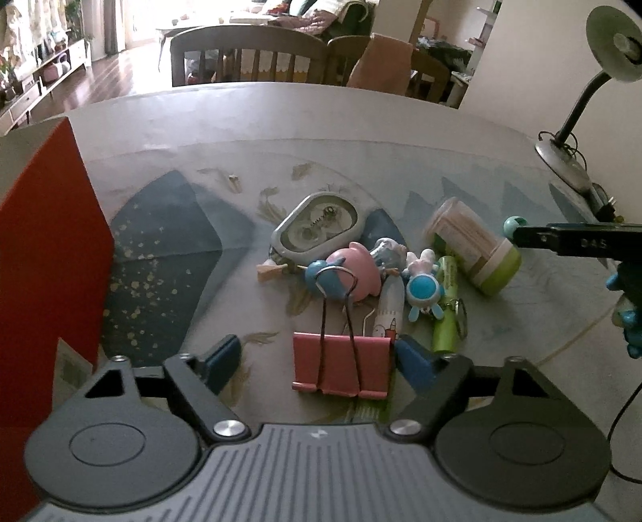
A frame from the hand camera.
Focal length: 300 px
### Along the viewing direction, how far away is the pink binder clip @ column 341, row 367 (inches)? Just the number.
5.7

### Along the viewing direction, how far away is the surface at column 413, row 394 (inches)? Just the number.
6.5

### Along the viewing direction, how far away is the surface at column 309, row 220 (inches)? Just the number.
8.4

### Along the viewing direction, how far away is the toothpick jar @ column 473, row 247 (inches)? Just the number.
8.0

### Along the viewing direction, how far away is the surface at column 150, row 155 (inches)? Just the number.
10.0

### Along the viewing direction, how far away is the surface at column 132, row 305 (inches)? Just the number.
6.5

